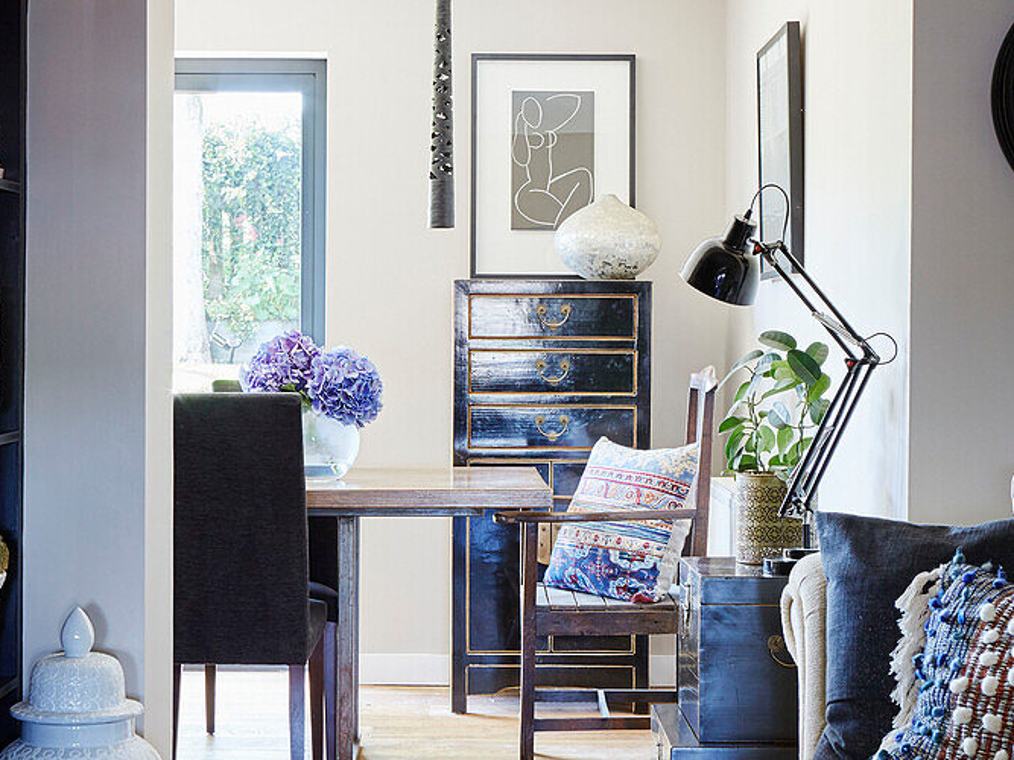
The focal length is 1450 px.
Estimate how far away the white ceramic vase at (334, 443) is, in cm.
388.5
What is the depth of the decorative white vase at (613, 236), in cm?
467.6
